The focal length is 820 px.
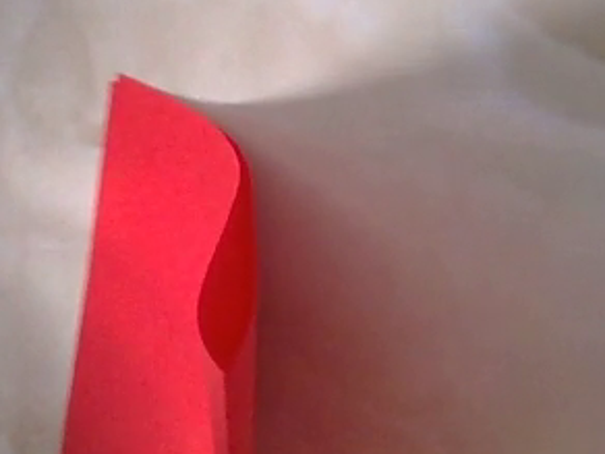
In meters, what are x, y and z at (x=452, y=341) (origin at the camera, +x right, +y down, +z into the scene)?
(0.018, 0.014, 0.100)

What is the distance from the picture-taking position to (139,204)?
0.450 feet

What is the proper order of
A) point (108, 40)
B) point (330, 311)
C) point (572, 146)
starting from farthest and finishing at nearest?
point (108, 40), point (330, 311), point (572, 146)

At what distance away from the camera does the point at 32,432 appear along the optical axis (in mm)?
170

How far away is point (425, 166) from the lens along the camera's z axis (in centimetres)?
10.1

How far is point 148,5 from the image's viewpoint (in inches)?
5.20

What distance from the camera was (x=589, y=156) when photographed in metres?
0.088

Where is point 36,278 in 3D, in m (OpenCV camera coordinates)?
(-0.054, 0.011, 0.163)

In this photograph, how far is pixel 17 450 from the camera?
0.574 feet

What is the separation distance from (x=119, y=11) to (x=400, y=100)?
0.193 feet

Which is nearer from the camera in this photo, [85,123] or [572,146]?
[572,146]

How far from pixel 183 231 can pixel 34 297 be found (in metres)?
0.052

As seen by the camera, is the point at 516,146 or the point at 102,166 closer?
the point at 516,146

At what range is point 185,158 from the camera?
0.128m

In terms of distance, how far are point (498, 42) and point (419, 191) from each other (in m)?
0.020

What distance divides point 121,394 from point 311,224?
0.182ft

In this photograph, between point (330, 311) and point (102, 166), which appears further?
point (102, 166)

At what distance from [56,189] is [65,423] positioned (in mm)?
47

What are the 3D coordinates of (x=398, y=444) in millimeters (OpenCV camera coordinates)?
(13, 29, 107)

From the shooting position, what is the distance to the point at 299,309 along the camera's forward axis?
0.382 ft

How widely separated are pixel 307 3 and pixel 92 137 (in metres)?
0.054

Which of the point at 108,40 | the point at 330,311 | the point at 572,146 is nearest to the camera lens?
the point at 572,146

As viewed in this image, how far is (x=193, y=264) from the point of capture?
0.128 meters
